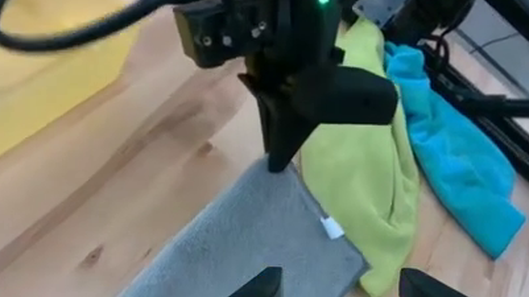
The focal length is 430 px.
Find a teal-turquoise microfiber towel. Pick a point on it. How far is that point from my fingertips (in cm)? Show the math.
Where the fingertips would meet: pixel (342, 286), depth ≈ 11.0 cm
Teal-turquoise microfiber towel: pixel (467, 169), depth ≈ 54.9 cm
Forward = object depth - fingertip depth = 54.9 - 11.0 = 43.9 cm
Right of the fingertips ≈ 20.2 cm
Down from the fingertips ≈ -7.3 cm
Total distance = √(forward² + right² + down²) = √(43.9² + 20.2² + (-7.3)²) = 48.9 cm
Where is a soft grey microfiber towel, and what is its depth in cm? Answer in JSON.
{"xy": [256, 231], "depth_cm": 38.4}
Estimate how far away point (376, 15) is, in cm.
61.1
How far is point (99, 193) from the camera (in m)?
0.344
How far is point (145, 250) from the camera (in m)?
0.341
